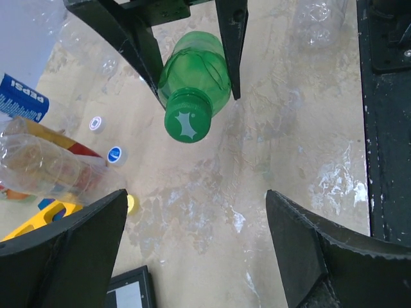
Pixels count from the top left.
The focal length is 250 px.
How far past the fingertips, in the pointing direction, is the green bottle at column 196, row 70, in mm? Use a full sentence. Depth-wise, along the approach, the green bottle at column 196, row 70 lies in front of the fingers by 87 millimeters.
